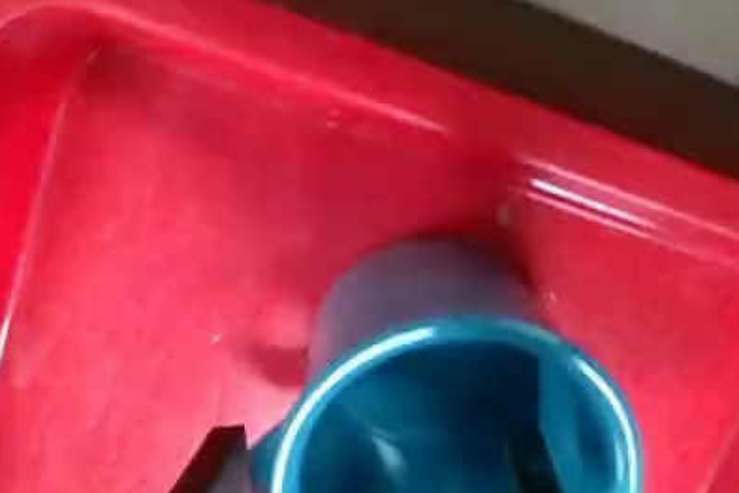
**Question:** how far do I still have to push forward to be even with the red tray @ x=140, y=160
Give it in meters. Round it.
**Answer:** I'd say 0.04 meters.

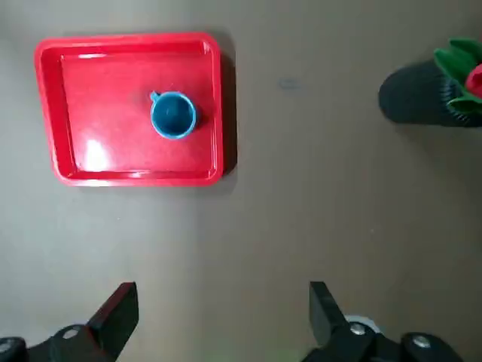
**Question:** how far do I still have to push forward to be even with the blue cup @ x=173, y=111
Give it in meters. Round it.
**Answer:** I'd say 0.40 meters.

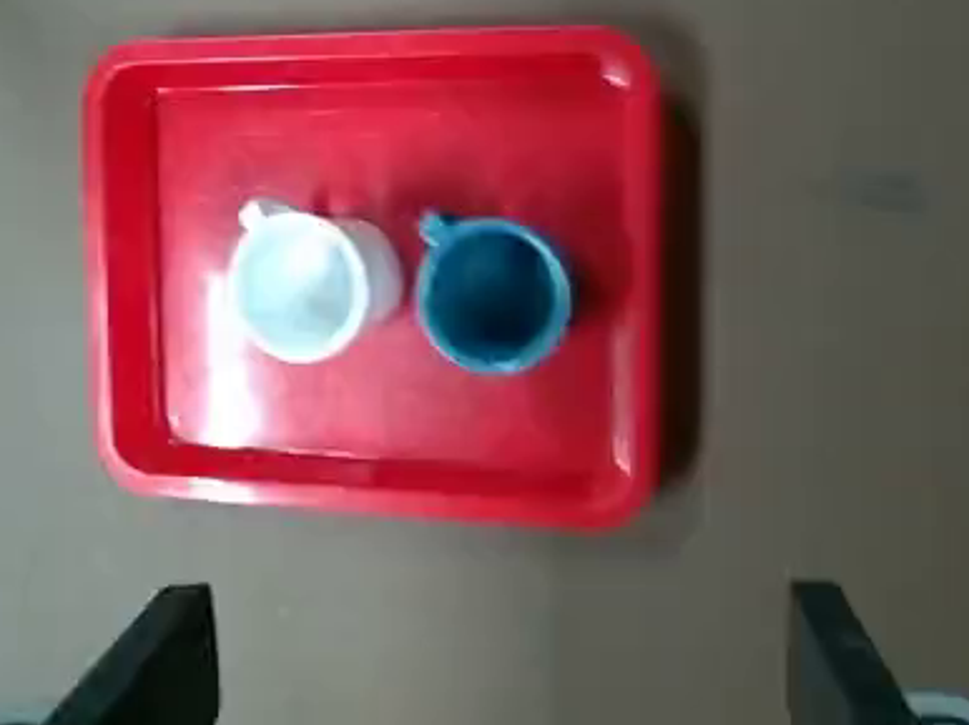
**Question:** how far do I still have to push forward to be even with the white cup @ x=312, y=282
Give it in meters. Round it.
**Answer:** I'd say 0.38 meters.

